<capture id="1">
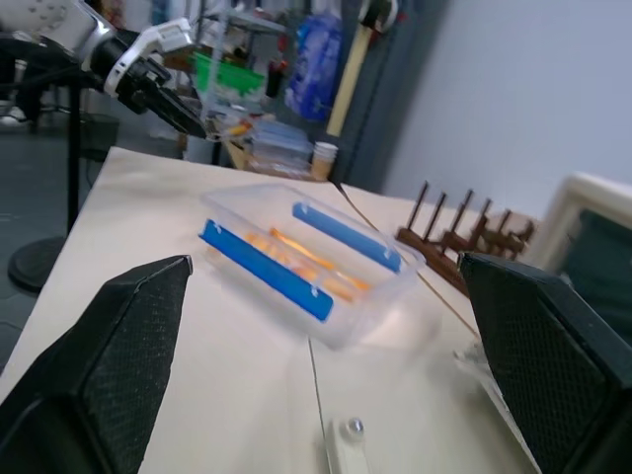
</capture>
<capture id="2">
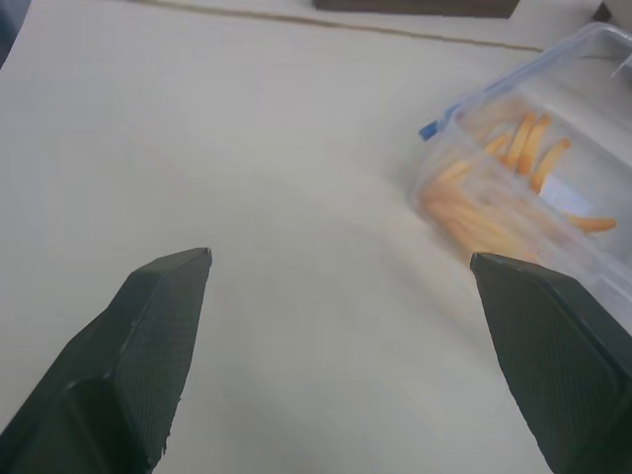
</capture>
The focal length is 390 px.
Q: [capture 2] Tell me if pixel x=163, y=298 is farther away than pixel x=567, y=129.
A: No
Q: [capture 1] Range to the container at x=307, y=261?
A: I'd estimate 0.336 m.
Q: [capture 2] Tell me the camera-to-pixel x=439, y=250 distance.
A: 0.204 m, roughly.
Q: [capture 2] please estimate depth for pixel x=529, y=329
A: It's 0.076 m away.
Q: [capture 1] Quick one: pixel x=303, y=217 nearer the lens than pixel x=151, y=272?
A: No
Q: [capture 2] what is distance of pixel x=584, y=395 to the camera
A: I'd estimate 0.061 m.
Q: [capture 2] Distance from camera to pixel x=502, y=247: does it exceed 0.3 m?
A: No
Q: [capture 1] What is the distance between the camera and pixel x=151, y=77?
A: Roughly 0.406 m from the viewpoint.
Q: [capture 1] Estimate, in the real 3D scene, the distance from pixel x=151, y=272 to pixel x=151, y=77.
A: Estimated: 0.394 m.
